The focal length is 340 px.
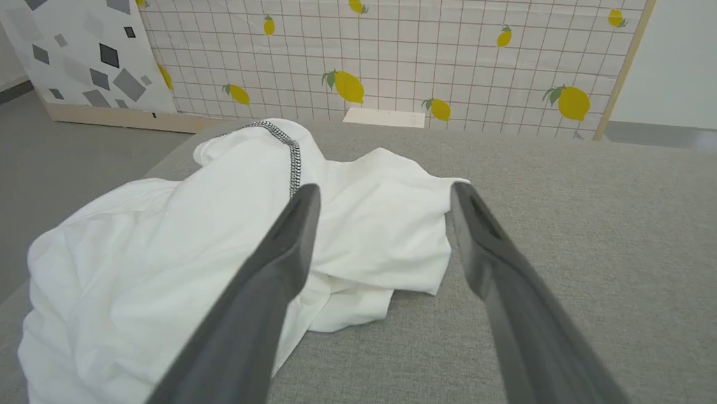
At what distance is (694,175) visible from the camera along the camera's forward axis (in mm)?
334

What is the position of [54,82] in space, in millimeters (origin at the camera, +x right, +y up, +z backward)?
(-1033, 401, -1124)

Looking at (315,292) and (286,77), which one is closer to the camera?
(315,292)

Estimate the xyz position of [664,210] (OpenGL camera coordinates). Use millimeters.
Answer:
(273, -9, -292)

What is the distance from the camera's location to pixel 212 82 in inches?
39.57

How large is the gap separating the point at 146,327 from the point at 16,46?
1.430 meters

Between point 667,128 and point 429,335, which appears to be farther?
point 667,128

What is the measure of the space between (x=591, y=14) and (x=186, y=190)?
34.71 inches

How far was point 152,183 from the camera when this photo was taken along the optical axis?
1.017 ft

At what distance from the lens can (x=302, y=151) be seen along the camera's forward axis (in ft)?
0.895

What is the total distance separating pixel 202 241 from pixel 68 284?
0.085 metres

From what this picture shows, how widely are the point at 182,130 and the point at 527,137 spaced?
1097mm

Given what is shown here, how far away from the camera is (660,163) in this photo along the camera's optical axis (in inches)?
14.01

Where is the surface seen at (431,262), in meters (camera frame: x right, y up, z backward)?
(0.050, -0.041, -0.239)

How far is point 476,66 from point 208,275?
0.818m

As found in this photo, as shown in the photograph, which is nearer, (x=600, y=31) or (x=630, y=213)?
(x=630, y=213)

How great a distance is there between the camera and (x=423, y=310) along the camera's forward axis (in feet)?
0.755

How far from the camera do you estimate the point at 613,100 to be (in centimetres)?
80.2

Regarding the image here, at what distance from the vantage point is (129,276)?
0.214 m

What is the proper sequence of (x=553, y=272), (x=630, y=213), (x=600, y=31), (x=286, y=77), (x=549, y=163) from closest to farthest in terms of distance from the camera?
1. (x=553, y=272)
2. (x=630, y=213)
3. (x=549, y=163)
4. (x=600, y=31)
5. (x=286, y=77)

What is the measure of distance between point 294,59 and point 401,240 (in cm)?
82.0

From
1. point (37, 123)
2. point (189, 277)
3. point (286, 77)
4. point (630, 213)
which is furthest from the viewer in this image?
point (37, 123)

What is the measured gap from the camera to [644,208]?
11.57 inches
